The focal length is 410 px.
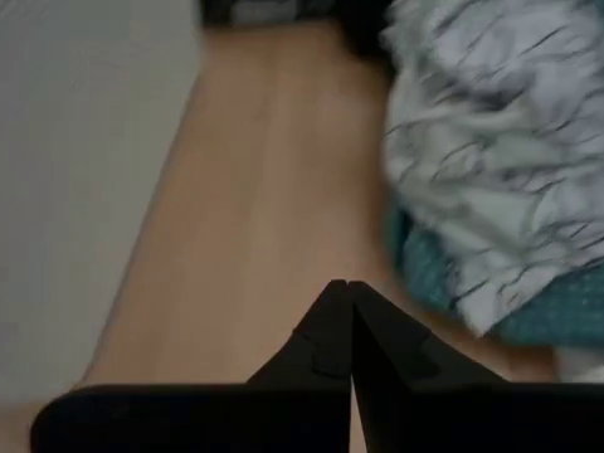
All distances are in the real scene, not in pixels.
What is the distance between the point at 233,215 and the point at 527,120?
0.616 feet

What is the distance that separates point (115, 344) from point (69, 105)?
0.130 meters

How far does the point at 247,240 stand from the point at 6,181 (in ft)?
0.470

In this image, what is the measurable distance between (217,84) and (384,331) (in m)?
0.328

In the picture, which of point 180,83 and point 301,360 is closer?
point 301,360

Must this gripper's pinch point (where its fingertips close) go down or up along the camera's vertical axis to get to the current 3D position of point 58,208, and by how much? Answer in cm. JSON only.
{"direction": "up", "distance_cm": 2.8}

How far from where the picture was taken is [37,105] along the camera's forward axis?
0.507 feet

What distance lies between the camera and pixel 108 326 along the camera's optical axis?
0.235m

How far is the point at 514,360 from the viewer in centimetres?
23.2

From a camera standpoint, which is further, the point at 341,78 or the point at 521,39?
the point at 341,78

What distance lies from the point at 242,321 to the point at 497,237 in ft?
0.514

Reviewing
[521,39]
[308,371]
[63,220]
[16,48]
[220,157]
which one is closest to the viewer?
[308,371]

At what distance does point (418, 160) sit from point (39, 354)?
229mm

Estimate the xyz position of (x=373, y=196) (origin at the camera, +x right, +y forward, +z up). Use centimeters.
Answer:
(5.1, 29.3, 2.1)

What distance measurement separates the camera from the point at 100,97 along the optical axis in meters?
0.198

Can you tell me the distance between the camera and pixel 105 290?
0.233 meters

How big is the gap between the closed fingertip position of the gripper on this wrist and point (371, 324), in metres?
0.030

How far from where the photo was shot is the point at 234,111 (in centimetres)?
33.8

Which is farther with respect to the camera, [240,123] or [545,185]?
[240,123]

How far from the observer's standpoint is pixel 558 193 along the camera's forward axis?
0.221 meters

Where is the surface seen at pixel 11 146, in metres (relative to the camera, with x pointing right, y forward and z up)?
(-0.103, 0.146, 0.028)

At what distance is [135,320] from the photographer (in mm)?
237

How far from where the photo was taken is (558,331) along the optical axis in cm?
23.0

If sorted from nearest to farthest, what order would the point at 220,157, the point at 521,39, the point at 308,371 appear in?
the point at 308,371, the point at 521,39, the point at 220,157

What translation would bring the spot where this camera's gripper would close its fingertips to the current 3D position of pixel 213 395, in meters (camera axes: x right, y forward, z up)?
(-0.021, -0.074, 0.005)

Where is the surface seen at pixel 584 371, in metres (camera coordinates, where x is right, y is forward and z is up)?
(0.161, 0.225, -0.083)

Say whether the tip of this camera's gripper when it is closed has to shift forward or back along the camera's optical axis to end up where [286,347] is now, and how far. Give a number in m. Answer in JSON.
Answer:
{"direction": "back", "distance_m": 0.039}
